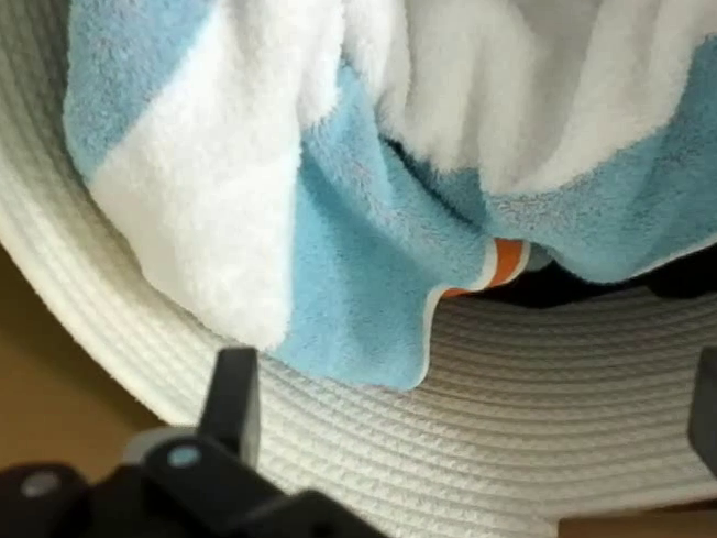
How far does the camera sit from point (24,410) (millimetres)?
356
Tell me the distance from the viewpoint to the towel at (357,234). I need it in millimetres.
338
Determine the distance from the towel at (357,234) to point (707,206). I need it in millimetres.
146
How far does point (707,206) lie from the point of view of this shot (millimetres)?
342
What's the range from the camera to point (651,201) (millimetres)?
321
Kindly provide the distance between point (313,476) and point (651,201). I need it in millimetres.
184
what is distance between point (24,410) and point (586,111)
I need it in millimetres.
267
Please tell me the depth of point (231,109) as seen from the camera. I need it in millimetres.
245
